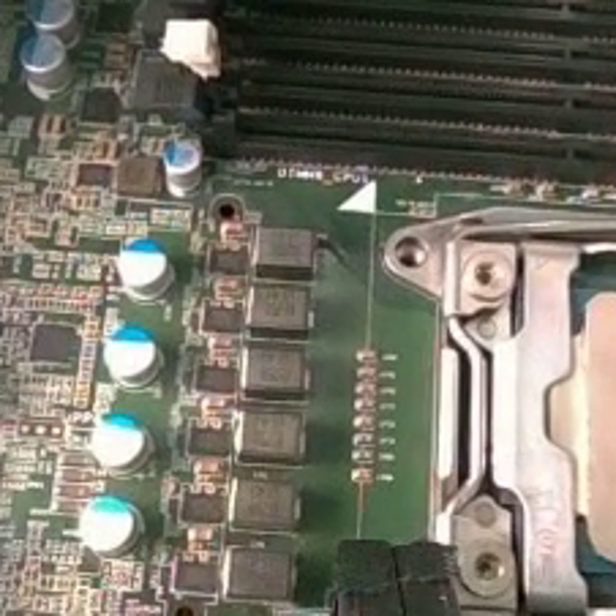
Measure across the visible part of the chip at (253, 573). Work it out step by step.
Actual size ≈ 1.0 cm
Edge pixels: (224, 573), (293, 573)
Apparent size = 293 - 224 = 69 px
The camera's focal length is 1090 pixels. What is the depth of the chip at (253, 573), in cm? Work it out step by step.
Depth = focal length · actual size / apparent size = 1090 · 1.0 / 69 = 15.8 cm
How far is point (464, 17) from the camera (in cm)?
20.3
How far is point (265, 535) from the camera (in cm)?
16.8
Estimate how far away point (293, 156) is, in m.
0.19
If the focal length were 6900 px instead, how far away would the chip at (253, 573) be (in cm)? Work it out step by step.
Depth = focal length · actual size / apparent size = 6900 · 1.0 / 69 = 100.0 cm
